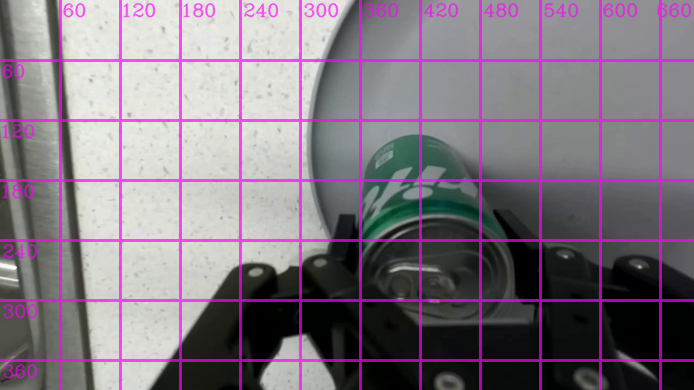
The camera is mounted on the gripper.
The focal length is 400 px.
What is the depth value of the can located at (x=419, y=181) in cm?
15
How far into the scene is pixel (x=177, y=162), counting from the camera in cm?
24
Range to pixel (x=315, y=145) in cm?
21
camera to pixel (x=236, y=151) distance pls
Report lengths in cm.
24
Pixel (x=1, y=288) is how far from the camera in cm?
28
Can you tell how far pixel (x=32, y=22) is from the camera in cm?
22
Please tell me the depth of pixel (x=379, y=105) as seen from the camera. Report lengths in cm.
22
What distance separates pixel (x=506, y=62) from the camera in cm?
21
